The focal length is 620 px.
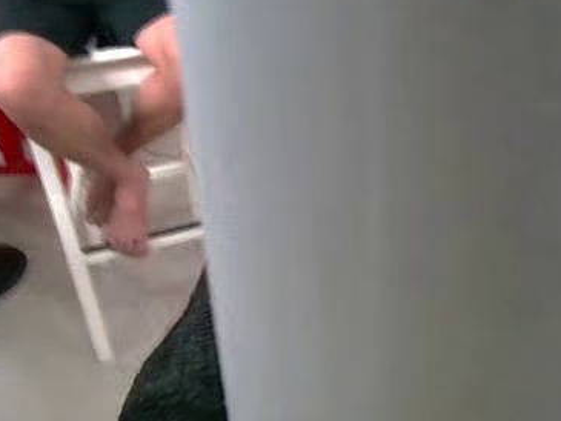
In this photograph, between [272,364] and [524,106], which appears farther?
[272,364]

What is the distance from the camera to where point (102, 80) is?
108.2cm

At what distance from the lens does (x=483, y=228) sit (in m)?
0.045

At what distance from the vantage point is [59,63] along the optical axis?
1022 millimetres

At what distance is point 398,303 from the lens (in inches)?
1.99

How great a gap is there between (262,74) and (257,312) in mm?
23

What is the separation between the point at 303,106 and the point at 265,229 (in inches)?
0.50

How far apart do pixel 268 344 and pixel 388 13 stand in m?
0.034

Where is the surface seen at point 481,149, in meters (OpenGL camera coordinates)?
(0.014, 0.004, -0.042)

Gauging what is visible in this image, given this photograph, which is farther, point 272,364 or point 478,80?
point 272,364

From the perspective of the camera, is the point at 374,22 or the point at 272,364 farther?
the point at 272,364

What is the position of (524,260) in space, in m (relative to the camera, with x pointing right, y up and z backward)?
(0.019, -0.004, -0.046)

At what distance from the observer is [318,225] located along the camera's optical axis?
0.164 ft

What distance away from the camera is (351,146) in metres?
0.045

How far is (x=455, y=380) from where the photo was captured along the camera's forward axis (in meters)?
0.053

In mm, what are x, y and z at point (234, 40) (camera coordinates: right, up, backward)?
(-3, 13, -48)

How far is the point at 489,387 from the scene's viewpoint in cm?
5.3

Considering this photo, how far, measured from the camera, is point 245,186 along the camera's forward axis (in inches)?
2.09
